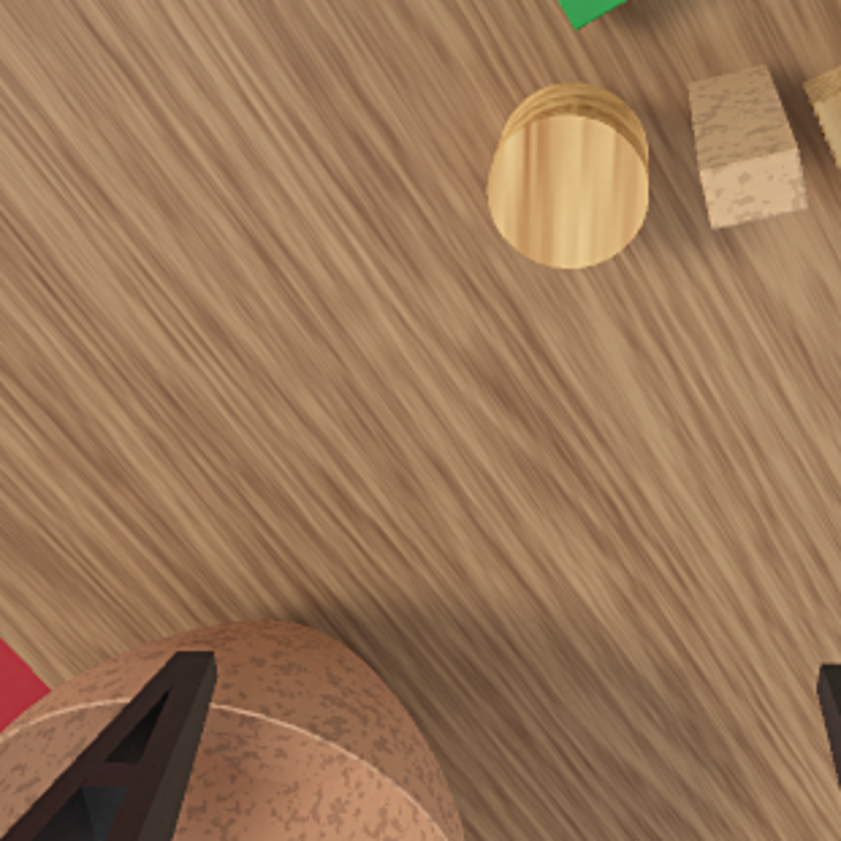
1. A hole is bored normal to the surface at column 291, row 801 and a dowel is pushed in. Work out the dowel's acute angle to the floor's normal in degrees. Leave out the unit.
51
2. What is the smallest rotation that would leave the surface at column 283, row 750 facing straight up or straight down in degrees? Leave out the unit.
0
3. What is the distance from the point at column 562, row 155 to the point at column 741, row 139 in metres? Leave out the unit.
0.048
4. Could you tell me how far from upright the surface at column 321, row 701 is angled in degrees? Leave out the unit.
17
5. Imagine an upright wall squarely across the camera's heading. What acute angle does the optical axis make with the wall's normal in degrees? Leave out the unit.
57
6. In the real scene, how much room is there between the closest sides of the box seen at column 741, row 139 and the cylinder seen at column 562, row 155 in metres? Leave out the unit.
0.013
